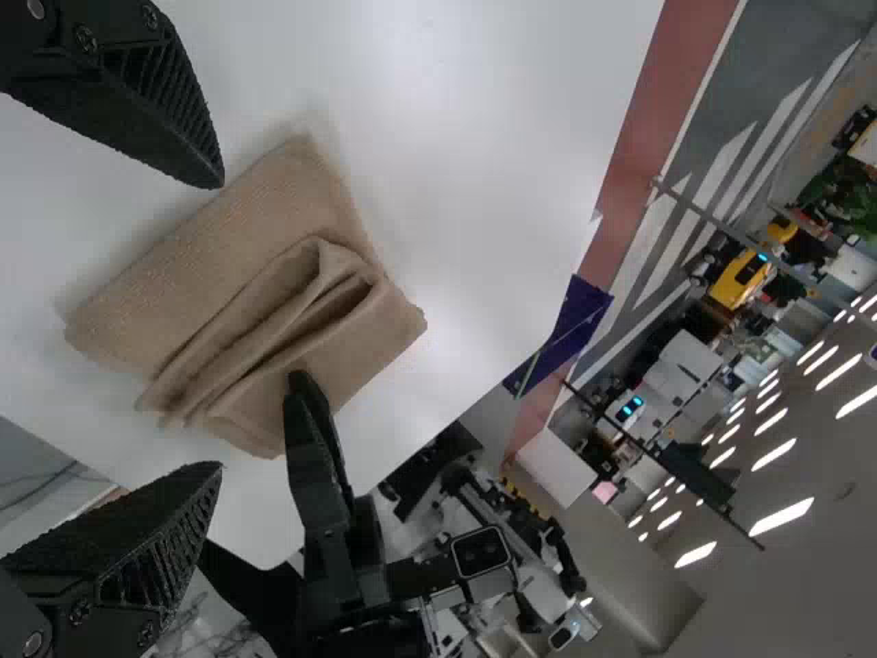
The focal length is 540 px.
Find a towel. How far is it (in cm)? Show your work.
Location: (219, 302)
Endpoints: (144, 408), (363, 232)
Apparent size = √((363 - 144)² + (408 - 232)²) = 281 px
Actual size ≈ 18.8 cm
Distance = focal length × actual size / apparent size = 540 × 18.8 / 281 = 36.1 cm
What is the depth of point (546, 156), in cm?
52.3
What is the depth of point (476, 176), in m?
0.462
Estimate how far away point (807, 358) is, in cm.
877.3
